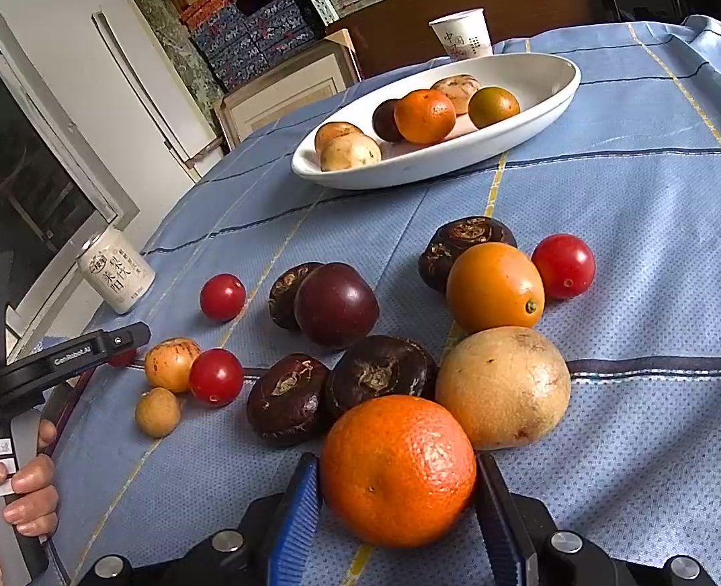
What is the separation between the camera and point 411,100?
0.966ft

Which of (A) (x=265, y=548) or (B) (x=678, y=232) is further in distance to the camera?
(B) (x=678, y=232)

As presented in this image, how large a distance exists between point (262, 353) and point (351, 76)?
1316 mm

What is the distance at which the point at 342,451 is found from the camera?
0.10m

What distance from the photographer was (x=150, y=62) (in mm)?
1329

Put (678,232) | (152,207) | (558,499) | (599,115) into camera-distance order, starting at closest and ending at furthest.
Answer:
(558,499), (678,232), (599,115), (152,207)

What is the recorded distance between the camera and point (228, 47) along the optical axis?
1473 mm

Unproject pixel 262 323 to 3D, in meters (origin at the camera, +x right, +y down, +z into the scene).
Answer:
(-0.060, 0.018, 0.250)

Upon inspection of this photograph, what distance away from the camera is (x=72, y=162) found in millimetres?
1192

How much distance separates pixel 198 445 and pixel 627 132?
0.33 metres

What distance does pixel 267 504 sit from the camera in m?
0.09

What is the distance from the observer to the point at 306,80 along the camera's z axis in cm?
134.8

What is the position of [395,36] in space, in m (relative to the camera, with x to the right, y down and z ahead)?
(0.093, -0.872, 1.200)

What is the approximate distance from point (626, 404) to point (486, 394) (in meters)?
0.05

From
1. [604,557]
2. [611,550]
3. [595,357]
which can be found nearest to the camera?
[604,557]

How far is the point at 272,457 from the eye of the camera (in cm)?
16.4

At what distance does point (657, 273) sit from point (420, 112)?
0.689ft

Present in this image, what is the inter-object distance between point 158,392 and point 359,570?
158mm

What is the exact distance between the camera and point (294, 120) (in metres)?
0.68

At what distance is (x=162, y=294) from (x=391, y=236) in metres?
0.26

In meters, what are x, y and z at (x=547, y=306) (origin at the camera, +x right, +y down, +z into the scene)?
(0.077, 0.004, 0.160)

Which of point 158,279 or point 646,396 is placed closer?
point 646,396

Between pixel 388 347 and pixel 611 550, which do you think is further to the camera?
pixel 388 347
